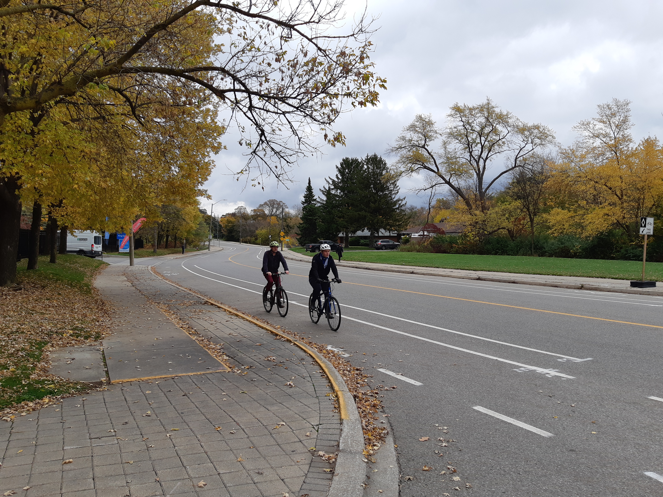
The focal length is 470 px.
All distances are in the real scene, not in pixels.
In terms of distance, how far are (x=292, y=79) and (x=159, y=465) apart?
6.84 meters

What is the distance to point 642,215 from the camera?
1387 inches

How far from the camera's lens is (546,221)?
4334cm

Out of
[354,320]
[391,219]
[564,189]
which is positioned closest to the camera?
[354,320]

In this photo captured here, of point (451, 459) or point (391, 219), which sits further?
point (391, 219)

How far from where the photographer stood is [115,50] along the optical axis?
934cm

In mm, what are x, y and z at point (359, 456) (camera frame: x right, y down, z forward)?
(238, 1748, 3947)

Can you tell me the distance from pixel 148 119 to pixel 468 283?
13958 millimetres

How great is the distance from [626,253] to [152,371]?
3816 cm

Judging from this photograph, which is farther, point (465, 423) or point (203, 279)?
point (203, 279)

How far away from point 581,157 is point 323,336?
122 ft

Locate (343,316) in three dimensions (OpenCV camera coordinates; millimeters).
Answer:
(301, 1672, 11484)

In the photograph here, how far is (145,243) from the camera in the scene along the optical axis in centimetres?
7544

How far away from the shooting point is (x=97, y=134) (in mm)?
12344

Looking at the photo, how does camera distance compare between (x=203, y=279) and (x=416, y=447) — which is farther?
(x=203, y=279)

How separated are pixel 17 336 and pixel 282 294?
18.8 ft

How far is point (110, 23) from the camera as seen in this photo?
8742 mm

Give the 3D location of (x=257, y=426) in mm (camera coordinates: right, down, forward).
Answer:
(-699, 1690, 4457)

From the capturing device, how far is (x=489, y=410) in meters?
5.11

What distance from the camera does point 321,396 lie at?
5.39m

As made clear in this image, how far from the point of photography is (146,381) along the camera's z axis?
593 centimetres

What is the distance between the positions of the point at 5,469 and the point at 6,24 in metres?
9.11

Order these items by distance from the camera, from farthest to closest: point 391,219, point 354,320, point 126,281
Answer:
1. point 391,219
2. point 126,281
3. point 354,320
